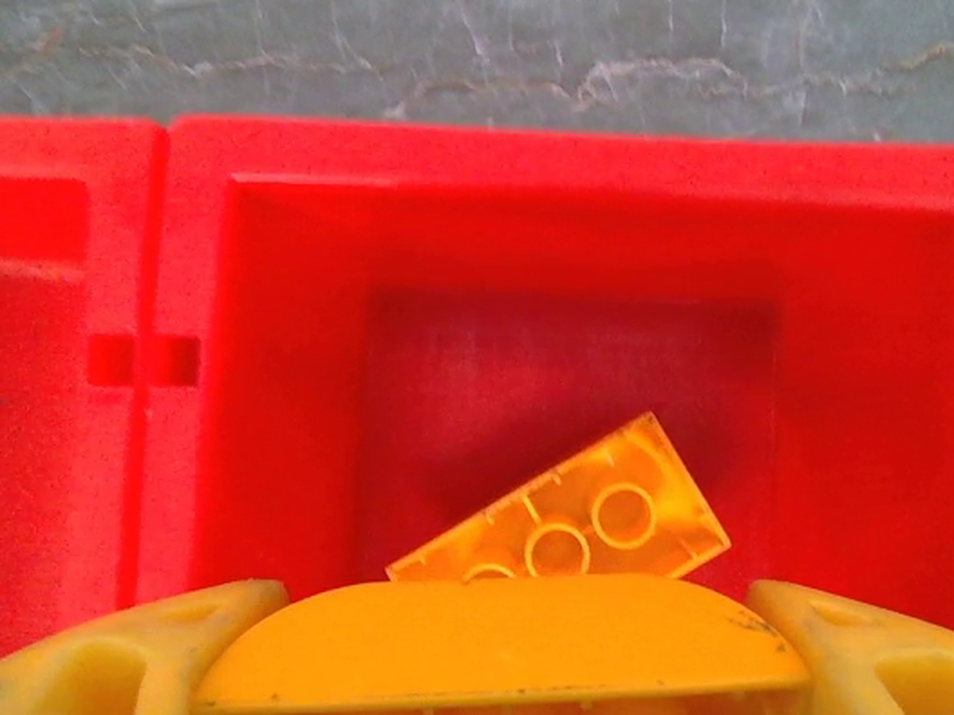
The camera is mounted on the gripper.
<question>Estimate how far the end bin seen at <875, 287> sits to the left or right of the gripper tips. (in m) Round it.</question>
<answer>The lateral offset of the end bin seen at <875, 287> from the gripper fingertips is 0.06 metres right.</answer>
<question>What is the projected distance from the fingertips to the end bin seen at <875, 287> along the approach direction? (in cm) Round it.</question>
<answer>Projected onto the approach axis, the distance from the fingertips to the end bin seen at <875, 287> comes to 4 centimetres.</answer>
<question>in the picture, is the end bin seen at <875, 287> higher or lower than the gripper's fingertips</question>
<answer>The end bin seen at <875, 287> is higher in the picture.</answer>
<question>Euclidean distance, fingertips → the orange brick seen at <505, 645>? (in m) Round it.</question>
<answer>The orange brick seen at <505, 645> sits 0.02 metres from the gripper's fingertips.</answer>
